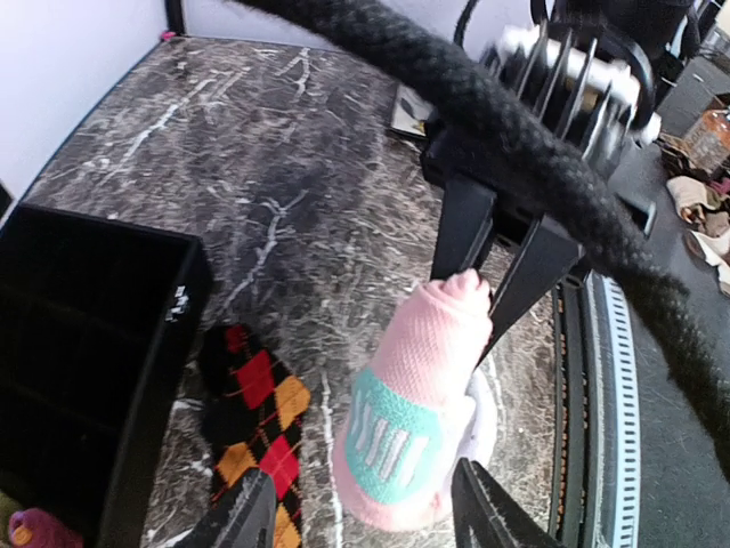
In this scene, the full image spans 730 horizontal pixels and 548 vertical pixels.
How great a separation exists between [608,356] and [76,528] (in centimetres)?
55.6

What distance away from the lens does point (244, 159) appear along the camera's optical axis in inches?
18.57

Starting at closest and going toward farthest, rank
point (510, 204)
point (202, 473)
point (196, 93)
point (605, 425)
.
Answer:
point (510, 204) → point (202, 473) → point (605, 425) → point (196, 93)

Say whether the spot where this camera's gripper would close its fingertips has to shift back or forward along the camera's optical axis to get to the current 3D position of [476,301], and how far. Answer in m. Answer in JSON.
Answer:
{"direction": "forward", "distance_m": 0.032}

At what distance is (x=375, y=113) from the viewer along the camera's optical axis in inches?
21.74

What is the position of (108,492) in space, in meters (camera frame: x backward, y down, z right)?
(-0.205, 0.149, -0.170)

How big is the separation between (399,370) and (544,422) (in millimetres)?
307

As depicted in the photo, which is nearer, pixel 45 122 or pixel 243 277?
pixel 243 277

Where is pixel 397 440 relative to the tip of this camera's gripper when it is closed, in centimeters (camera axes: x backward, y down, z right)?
(-3.5, 0.3, 1.2)

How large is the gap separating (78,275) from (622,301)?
0.625 m

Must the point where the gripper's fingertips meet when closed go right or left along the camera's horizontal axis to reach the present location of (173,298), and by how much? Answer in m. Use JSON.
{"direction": "left", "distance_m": 0.145}

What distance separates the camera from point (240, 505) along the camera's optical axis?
0.072 m

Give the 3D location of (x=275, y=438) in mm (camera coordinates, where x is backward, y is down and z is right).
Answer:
(-309, 138, -68)

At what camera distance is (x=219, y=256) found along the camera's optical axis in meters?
0.398

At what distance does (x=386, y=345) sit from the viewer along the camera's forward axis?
0.133 m

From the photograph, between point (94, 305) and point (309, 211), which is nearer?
point (94, 305)

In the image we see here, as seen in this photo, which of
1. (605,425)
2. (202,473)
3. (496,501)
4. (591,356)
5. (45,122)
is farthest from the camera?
(45,122)

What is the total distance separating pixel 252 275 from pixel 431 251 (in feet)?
0.646

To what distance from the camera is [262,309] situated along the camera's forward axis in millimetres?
375

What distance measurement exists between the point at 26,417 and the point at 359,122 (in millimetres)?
534

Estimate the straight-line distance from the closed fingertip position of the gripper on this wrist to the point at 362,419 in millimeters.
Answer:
44

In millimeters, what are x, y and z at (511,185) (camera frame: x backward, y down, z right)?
(-131, -32, 56)

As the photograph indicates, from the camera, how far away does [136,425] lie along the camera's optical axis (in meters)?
0.241

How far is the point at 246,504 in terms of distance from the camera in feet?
0.245

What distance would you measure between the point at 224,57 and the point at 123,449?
63.6 centimetres

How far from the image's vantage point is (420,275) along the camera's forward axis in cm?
41.7

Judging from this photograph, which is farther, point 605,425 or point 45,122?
point 45,122
